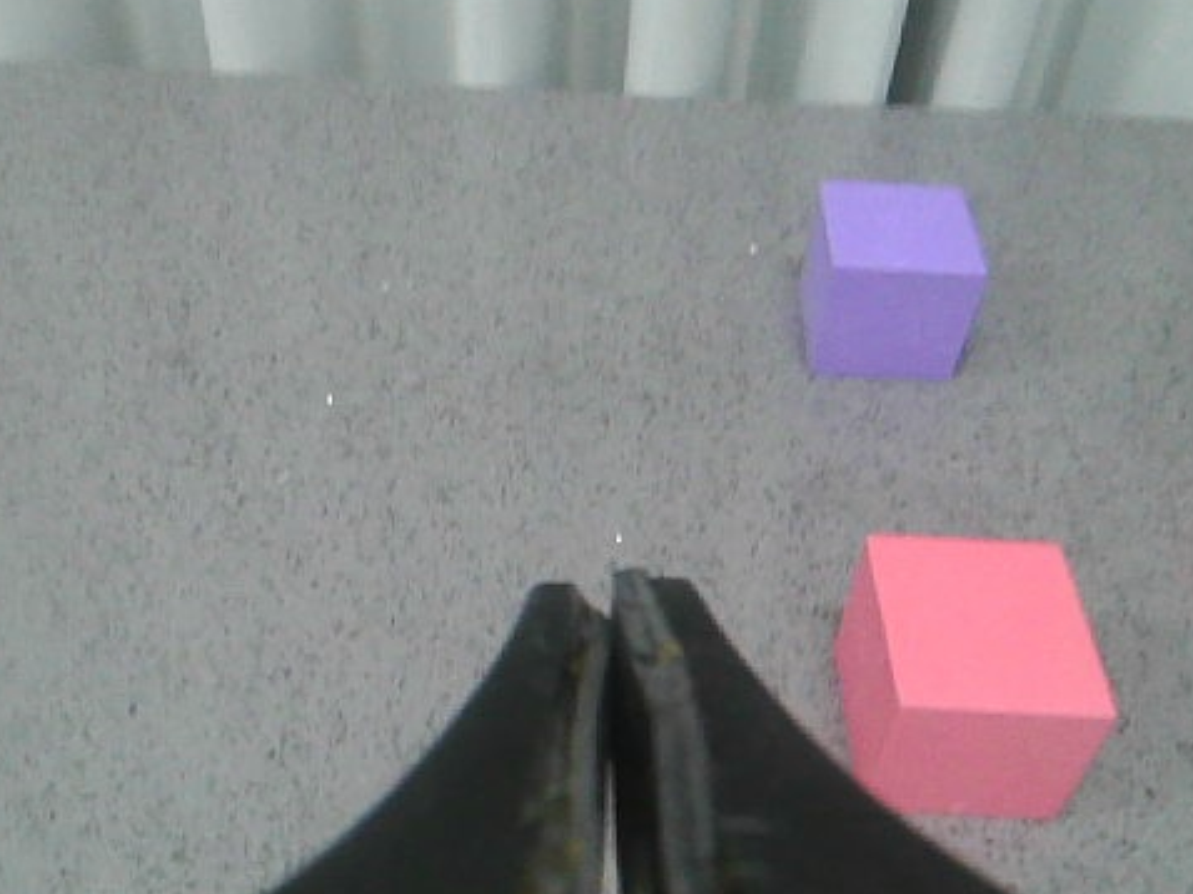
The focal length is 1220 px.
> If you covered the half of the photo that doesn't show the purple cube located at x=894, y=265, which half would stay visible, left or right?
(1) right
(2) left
1
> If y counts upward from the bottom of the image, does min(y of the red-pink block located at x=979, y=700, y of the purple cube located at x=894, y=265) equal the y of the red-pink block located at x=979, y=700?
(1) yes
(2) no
1
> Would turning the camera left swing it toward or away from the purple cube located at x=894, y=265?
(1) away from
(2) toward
1
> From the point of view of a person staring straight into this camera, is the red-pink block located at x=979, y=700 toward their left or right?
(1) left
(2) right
1
